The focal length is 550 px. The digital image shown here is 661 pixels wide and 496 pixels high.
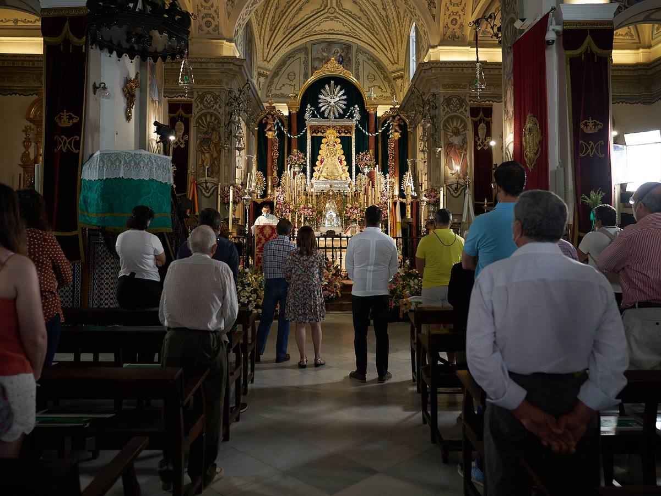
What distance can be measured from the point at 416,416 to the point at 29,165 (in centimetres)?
1285

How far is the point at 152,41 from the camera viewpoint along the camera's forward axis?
7046mm

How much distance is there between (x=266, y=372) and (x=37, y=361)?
14.1 ft

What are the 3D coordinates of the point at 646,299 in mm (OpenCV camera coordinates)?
(1972, 321, 3379)

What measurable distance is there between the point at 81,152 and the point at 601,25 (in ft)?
23.5

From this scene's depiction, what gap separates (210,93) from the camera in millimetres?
14824

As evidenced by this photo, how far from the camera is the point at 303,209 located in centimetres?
1687

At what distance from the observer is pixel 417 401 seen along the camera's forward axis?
16.8 ft

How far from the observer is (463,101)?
1516cm

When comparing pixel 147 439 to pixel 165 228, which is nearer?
pixel 147 439

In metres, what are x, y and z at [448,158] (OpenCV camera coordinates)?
(3.24, -2.44, 15.02)

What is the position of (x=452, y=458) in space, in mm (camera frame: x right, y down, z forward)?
(844, 1453, 3784)

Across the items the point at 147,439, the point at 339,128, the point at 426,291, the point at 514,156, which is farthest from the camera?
the point at 339,128

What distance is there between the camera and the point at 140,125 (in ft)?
27.9

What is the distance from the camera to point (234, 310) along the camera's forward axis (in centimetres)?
360

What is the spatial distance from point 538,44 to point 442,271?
4180mm

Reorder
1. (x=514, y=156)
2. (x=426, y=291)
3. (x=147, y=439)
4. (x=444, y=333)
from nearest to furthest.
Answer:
(x=147, y=439), (x=444, y=333), (x=426, y=291), (x=514, y=156)

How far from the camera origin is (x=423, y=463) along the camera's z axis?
370 centimetres

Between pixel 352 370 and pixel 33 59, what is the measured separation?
12.9m

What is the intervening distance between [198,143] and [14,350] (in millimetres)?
13153

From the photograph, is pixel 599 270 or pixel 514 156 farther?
pixel 514 156

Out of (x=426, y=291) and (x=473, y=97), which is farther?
(x=473, y=97)

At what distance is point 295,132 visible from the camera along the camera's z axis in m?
22.4
